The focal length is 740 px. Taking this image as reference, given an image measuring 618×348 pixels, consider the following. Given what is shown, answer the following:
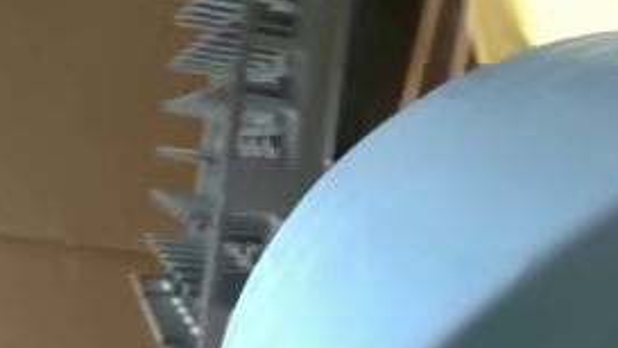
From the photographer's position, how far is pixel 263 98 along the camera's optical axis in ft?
1.555

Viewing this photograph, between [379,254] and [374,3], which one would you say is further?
[374,3]

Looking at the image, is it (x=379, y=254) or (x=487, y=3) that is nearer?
(x=379, y=254)

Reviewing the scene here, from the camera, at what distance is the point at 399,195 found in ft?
0.277

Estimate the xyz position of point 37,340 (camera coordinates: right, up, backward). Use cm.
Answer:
(-39.3, -24.1, -101.6)

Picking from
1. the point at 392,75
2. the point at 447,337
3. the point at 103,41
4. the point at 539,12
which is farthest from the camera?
the point at 103,41

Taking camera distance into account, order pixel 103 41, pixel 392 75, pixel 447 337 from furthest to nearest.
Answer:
pixel 103 41, pixel 392 75, pixel 447 337

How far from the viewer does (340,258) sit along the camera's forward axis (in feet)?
0.276

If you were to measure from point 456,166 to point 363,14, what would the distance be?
1.371 ft

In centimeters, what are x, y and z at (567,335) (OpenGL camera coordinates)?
(4.0, -2.6, -12.3)

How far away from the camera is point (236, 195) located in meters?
0.467

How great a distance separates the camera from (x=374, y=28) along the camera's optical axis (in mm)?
488

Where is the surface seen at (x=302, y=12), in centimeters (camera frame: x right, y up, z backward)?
(-0.6, 10.4, -47.8)

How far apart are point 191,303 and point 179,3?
514mm

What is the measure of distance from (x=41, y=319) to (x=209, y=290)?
65.3 cm

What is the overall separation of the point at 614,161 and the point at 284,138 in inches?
16.37

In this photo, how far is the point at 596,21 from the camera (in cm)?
29.7

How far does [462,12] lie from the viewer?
402 millimetres

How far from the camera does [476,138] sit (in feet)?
0.272

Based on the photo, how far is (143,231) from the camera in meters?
1.059

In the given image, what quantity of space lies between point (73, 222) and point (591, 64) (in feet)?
3.321

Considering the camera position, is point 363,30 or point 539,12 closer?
point 539,12
